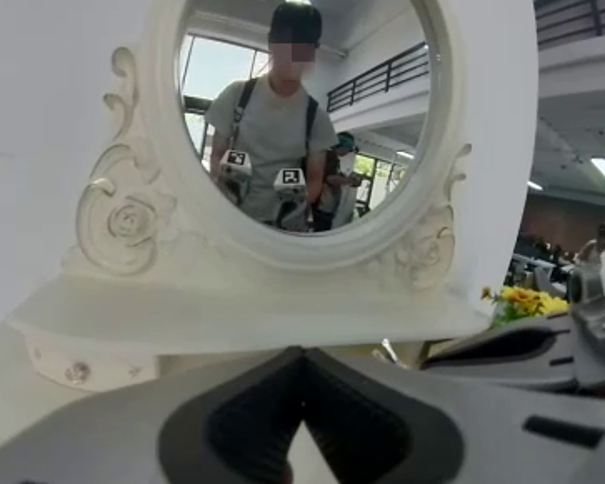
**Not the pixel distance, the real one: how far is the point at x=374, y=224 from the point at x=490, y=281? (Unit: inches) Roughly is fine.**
19 inches

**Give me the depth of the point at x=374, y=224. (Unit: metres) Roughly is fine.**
0.41 metres

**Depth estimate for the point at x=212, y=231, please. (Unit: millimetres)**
332 millimetres

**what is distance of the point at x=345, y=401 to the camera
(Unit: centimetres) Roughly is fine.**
7 centimetres

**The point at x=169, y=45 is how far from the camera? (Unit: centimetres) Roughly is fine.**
24 centimetres

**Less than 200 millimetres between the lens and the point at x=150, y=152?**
no

